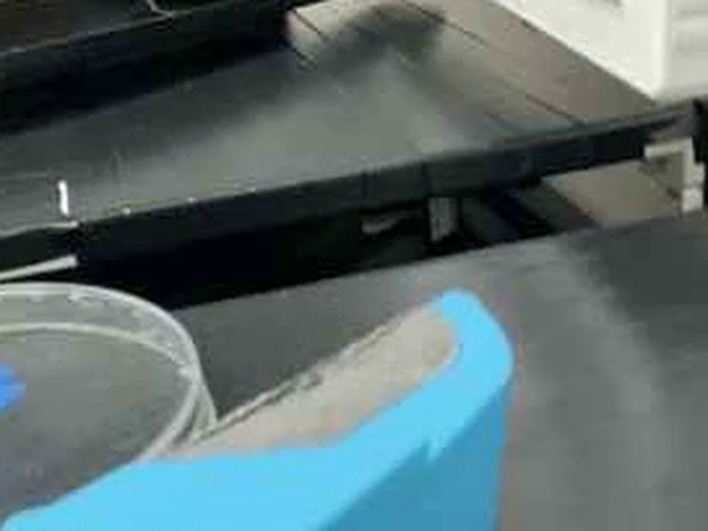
The range from the camera to the spot at pixel (x=508, y=136) is 0.335 m.
Seen from the camera, the spot at pixel (x=147, y=79) lies at a depth of 0.444 m.
Of the two, the spot at pixel (x=506, y=277) and the spot at pixel (x=48, y=152), the one nearest the camera is the spot at pixel (x=506, y=277).
Between the spot at pixel (x=579, y=475) and the spot at pixel (x=506, y=277), the distance is 0.070 m.
When the spot at pixel (x=529, y=131) and the spot at pixel (x=579, y=475) are compared by distance to the camera, the closer is the spot at pixel (x=579, y=475).
The z-distance from the camera to the spot at pixel (x=378, y=209) is 0.331 m.
